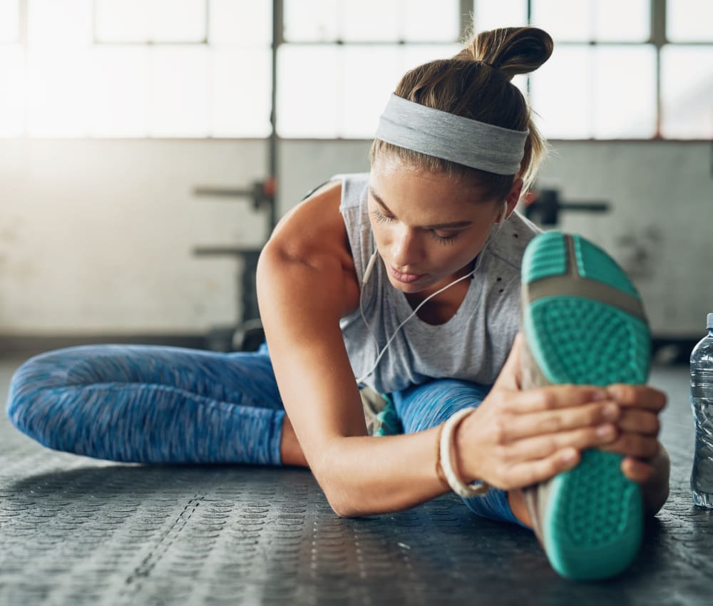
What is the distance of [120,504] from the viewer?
1103 mm

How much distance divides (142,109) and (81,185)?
2.07ft

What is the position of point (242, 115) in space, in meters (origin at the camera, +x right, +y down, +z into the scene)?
(-0.74, -1.22, 4.94)

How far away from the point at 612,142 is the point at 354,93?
1.70 metres

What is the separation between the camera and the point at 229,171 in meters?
4.96

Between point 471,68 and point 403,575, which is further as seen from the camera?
point 471,68

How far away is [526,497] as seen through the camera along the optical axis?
2.35 feet

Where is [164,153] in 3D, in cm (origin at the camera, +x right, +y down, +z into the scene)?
(-125, -97, 494)

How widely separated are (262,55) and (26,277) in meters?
2.08

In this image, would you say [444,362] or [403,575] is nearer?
[403,575]

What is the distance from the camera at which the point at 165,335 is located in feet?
16.2

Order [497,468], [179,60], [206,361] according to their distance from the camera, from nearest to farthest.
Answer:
[497,468] < [206,361] < [179,60]

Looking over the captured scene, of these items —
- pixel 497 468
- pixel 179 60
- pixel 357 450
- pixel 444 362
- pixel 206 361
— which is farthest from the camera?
pixel 179 60

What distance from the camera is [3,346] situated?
4938 millimetres

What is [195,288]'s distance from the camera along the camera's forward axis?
195 inches

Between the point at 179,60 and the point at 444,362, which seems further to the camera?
the point at 179,60

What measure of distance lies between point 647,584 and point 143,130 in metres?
4.74

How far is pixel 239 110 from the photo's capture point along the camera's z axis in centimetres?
492

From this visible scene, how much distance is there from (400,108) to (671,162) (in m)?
4.52

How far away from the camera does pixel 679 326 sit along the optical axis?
492cm

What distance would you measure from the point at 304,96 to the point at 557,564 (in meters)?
4.53

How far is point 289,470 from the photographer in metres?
1.39

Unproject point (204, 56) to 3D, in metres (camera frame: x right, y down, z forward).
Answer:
(-0.97, -1.57, 4.86)
